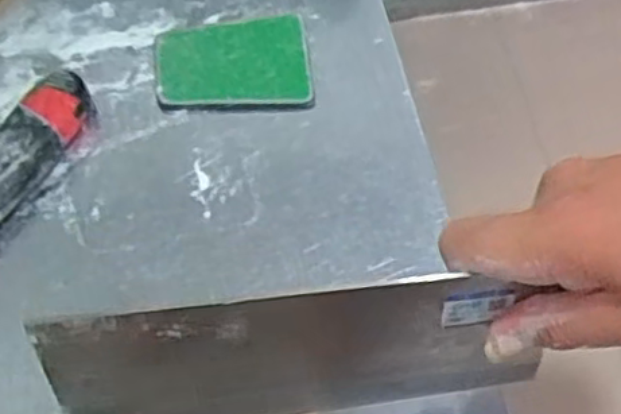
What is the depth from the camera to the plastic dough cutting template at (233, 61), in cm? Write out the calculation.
Opposite edges: (154, 71), (309, 60)
Real size parallel to the image plane ≈ 9.8 cm
Size in pixels = √((309 - 154)² + (71 - 60)²) = 155 px
Focal length ≈ 850 px
Distance from the camera = focal length × real size / size in pixels = 850 × 9.8 / 155 = 53.7 cm
